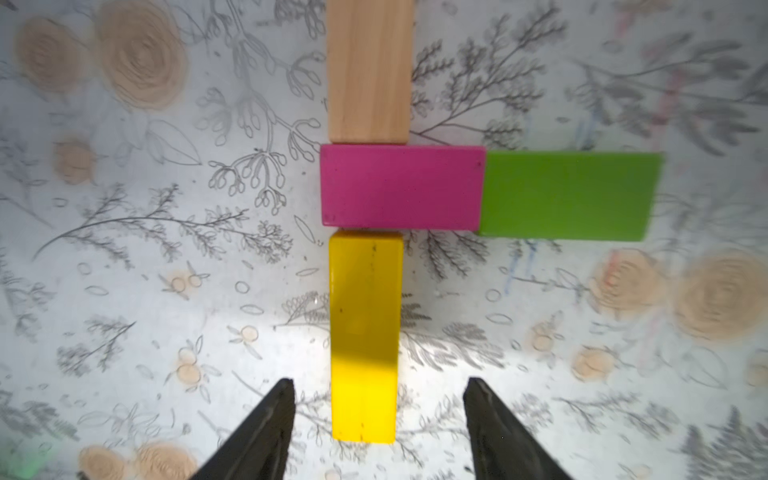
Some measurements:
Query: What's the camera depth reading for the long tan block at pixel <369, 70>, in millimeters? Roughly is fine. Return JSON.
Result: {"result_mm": 93}
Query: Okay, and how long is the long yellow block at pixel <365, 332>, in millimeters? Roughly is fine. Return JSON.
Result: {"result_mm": 92}
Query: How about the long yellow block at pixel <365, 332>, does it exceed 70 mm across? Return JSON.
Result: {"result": false}
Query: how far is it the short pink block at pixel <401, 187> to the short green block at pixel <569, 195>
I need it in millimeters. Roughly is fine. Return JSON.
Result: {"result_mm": 61}
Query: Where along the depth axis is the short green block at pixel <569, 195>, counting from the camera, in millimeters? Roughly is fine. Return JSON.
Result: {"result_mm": 97}
